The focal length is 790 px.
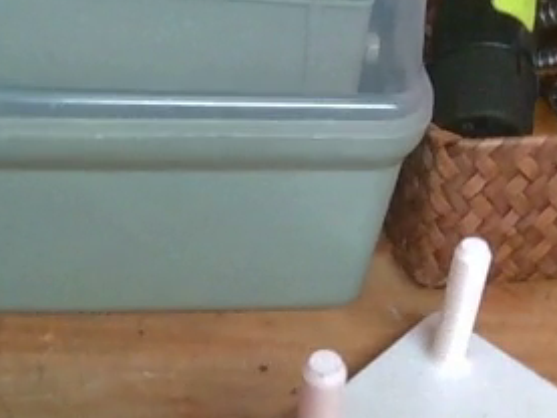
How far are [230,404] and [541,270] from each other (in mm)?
159

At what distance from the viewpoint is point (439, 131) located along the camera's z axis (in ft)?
1.076

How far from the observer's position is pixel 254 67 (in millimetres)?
276

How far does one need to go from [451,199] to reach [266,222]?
8.5 cm

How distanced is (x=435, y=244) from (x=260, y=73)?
127 mm

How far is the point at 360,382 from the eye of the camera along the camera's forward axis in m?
0.310

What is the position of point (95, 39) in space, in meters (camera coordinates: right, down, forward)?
(-0.062, -0.058, 0.266)

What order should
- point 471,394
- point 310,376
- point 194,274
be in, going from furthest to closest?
point 194,274 → point 471,394 → point 310,376

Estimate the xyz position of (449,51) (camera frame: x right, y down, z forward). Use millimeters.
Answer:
(76, -70, 340)

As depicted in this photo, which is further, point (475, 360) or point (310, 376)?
point (475, 360)

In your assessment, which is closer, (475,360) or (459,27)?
(475,360)

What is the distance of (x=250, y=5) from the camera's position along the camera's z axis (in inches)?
10.38

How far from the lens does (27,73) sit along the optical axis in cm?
27.2

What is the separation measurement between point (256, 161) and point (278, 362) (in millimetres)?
96

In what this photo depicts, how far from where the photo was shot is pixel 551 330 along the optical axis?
356 mm

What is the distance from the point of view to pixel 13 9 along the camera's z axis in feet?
0.848

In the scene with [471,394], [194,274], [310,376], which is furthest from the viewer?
[194,274]

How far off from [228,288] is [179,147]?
3.29 inches

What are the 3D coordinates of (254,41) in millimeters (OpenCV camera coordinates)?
(-8, -58, 270)

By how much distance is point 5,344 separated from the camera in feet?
1.111

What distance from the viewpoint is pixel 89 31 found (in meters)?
0.265

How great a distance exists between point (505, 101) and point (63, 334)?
0.212 m
